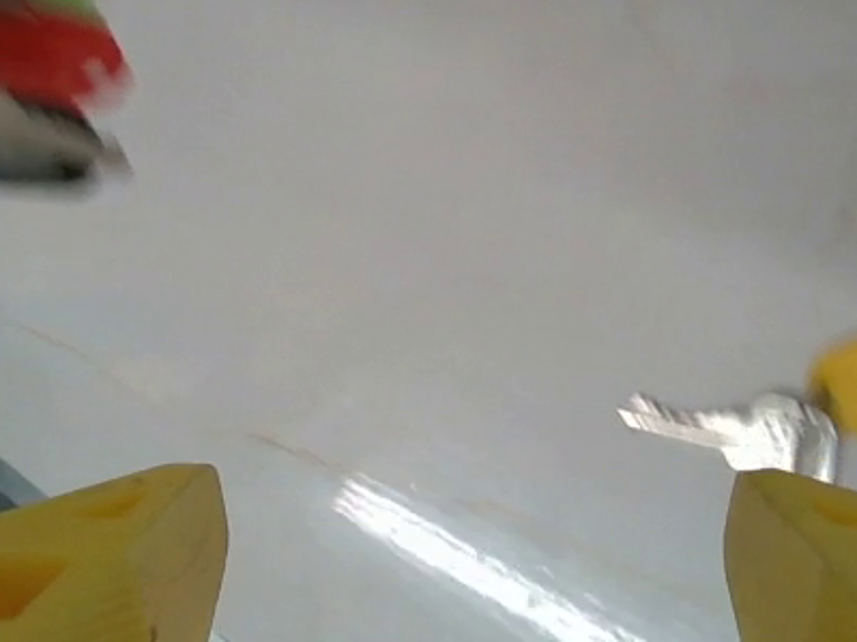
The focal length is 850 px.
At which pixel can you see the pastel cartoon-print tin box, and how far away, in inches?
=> I'd need a view that shows the pastel cartoon-print tin box, and this one doesn't.
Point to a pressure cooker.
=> The camera can't see the pressure cooker from here.
Locate a loose key with one point.
=> [823, 409]
